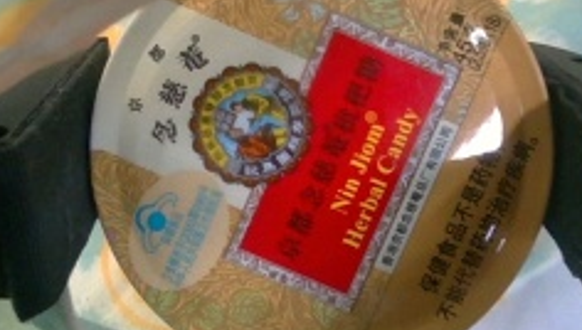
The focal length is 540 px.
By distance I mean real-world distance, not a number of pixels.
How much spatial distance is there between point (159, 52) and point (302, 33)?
1.9 cm

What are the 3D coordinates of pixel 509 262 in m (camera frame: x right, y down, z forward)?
(0.029, 0.013, 0.074)

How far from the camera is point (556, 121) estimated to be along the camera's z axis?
7.4 centimetres

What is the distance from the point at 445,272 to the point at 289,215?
22 millimetres

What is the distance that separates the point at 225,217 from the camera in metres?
0.071

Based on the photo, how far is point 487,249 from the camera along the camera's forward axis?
7.3cm

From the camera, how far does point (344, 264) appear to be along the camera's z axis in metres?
0.073

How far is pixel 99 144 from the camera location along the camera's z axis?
0.231 ft

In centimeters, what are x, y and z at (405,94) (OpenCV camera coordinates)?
(1.5, -0.9, 6.9)

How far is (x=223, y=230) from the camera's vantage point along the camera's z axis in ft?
0.235

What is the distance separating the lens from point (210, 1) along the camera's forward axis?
0.221 ft

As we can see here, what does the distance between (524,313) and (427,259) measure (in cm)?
9.2

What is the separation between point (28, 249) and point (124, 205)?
0.50 inches

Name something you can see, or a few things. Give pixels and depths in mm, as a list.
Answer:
- round gold tin (319, 153): 70 mm

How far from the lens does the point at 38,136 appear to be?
6.4cm
